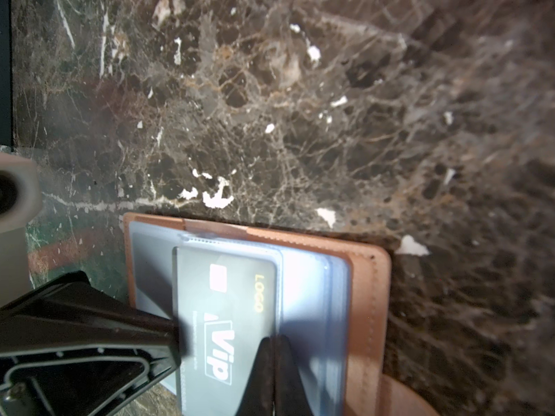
is pixel 247,46 behind pixel 44,19 depth-wise
Write 1 for yes and 0 for no.
0

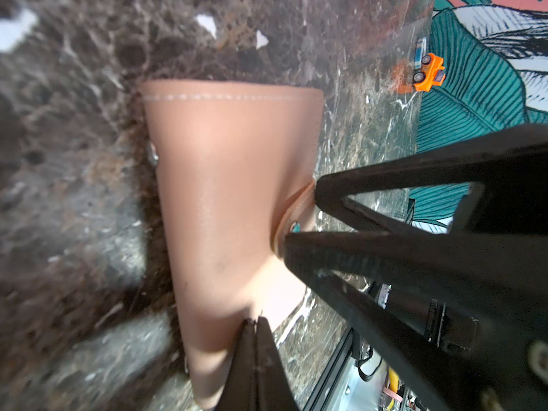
is pixel 448,395 behind pixel 335,74 depth-wise
Write 1 for yes and 0 for no.
0

